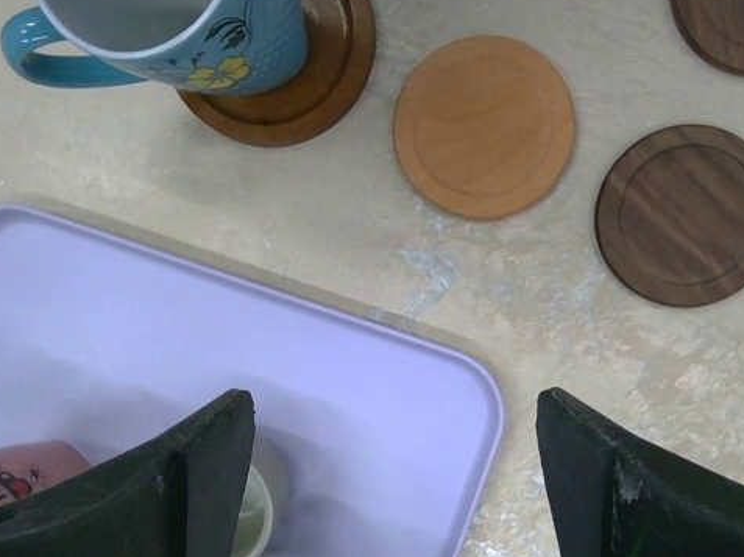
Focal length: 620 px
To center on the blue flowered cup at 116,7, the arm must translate left.
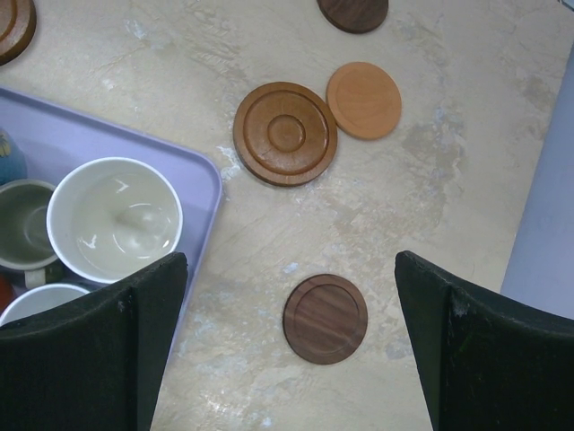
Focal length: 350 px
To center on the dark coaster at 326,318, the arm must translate right.
